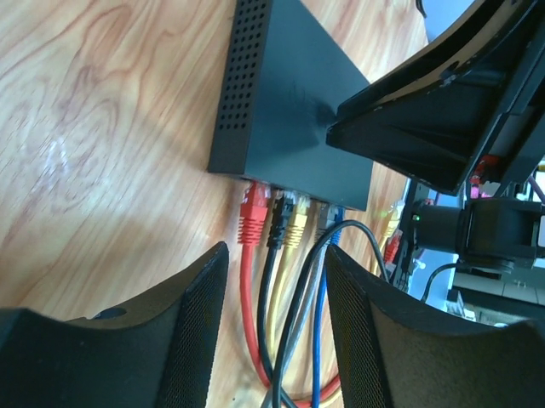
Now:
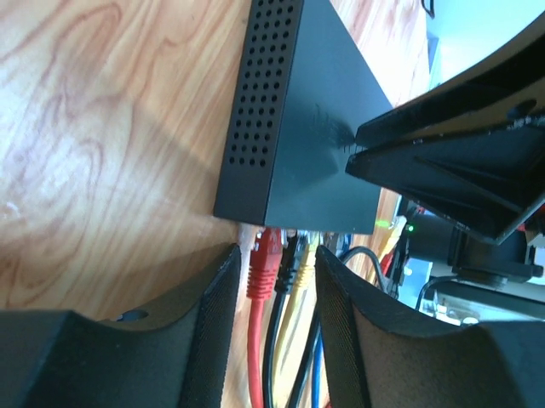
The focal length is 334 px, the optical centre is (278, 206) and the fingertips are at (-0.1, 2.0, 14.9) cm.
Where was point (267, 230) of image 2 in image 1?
[253, 186]
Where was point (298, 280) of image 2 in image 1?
[288, 238]
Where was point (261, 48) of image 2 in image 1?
[242, 38]
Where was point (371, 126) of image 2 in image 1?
[348, 103]
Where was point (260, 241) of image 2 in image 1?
[248, 196]
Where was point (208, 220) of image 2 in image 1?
[203, 175]
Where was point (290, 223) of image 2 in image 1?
[272, 179]
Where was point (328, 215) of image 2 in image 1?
[314, 181]
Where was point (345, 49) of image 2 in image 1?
[320, 40]
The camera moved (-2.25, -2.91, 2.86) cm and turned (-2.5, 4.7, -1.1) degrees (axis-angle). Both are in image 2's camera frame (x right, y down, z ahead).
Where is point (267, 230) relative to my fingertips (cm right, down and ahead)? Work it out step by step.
Same point in image 1: (253, 186)
Lens distortion: small
Corrected for the turn = (253, 186) rotated by (2.5, -4.7, 1.1) degrees = (226, 170)
Shift in y = 170 - 230 = -60 px
Pixels from centre = 170 - 206 = -36 px
Depth = (focal length × move down - pixels from centre × move ahead) / shift = (334 × (-2.91) - (-36) × 2.86) / (-60) = (-971.94 - (-102.96)) / (-60) = -868.98 / (-60) = 14.5 cm
Right of the camera = (x - centre x) × depth / focal length = (267 - 278) × 14.5 / 334 = -0.5 cm
Down from the camera = (y - centre y) × depth / focal length = (230 - 206) × 14.5 / 334 = 1.0 cm
Offset = (right, down, depth) - fingertips = (-0.5, 1.0, 14.5) - (-0.1, 2.0, 14.9) = (-0.4, -1.0, -0.4) cm
Between the fingers? yes
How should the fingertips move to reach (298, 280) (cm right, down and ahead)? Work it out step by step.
Same point in image 1: (288, 238)
Lens distortion: small
Corrected for the turn = (288, 238) rotated by (2.5, -4.7, 1.1) degrees = (260, 223)
Shift in y = 223 - 280 = -57 px
Pixels from centre = 223 - 206 = 17 px
Depth = (focal length × move down - pixels from centre × move ahead) / shift = (334 × (-2.91) - 17 × 2.86) / (-57) = (-971.94 - 48.62) / (-57) = -1020.56 / (-57) = 17.9 cm
Right of the camera = (x - centre x) × depth / focal length = (298 - 278) × 17.9 / 334 = 1.1 cm
Down from the camera = (y - centre y) × depth / focal length = (280 - 206) × 17.9 / 334 = 4.0 cm
Offset = (right, down, depth) - fingertips = (1.1, 4.0, 17.9) - (-0.1, 2.0, 14.9) = (1.2, 2.0, 3.0) cm
Between the fingers? no
